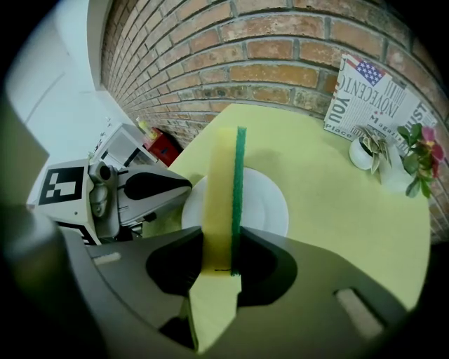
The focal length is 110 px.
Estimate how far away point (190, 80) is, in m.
0.32
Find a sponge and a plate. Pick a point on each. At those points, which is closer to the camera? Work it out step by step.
Sponge: pixel (222, 211), depth ≈ 9.2 cm
Plate: pixel (264, 208), depth ≈ 14.0 cm
Compare the depths: 9.2 < 14.0
Answer: sponge
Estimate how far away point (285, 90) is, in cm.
20.5
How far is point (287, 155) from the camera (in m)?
0.18
